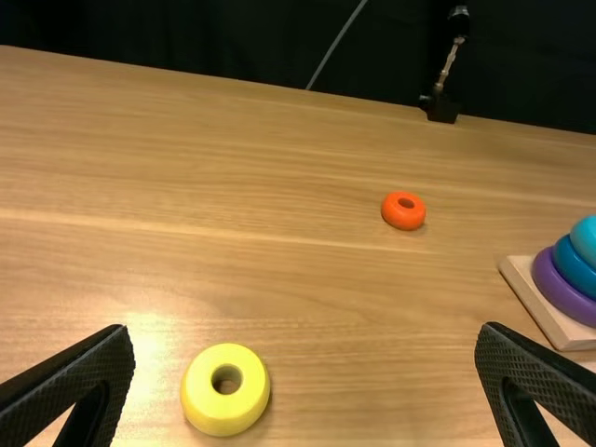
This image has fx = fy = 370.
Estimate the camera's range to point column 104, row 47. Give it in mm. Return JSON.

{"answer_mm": 654}

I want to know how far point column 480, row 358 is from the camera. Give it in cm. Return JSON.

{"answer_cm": 8.0}

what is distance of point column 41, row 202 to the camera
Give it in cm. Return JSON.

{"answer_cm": 29.9}

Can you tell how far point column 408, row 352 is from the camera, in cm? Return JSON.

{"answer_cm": 24.9}

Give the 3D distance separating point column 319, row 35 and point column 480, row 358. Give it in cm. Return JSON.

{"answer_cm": 68.5}

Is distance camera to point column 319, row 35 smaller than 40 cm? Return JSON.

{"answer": false}

